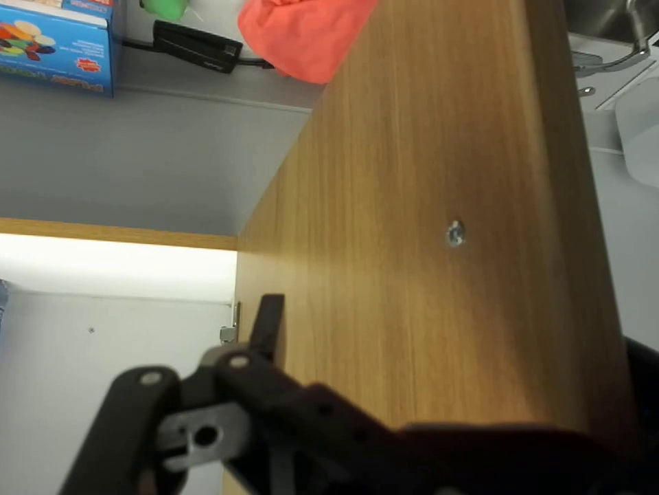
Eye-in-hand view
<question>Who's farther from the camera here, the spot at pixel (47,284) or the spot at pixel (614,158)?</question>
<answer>The spot at pixel (614,158).</answer>
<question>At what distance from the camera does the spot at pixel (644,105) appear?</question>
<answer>About 1.053 m.</answer>
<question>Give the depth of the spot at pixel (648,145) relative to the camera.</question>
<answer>About 1.046 m.</answer>
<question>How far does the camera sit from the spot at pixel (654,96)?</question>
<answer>About 1.043 m.</answer>
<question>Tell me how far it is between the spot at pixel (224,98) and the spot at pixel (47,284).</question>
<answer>About 0.497 m.</answer>
